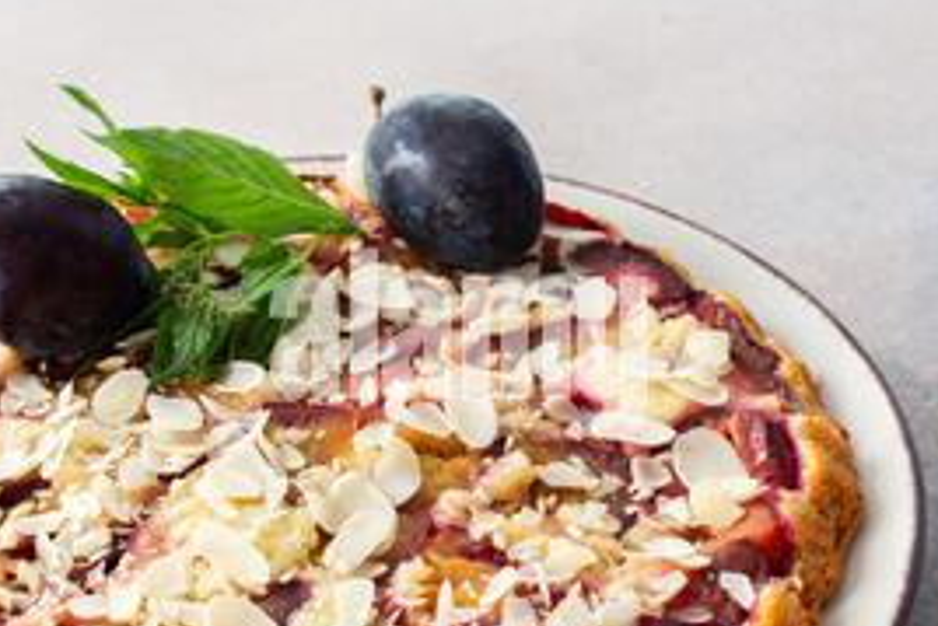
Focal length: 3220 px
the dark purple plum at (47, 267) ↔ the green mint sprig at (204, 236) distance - 45 mm
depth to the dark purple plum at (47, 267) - 621 mm
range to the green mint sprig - 655 mm
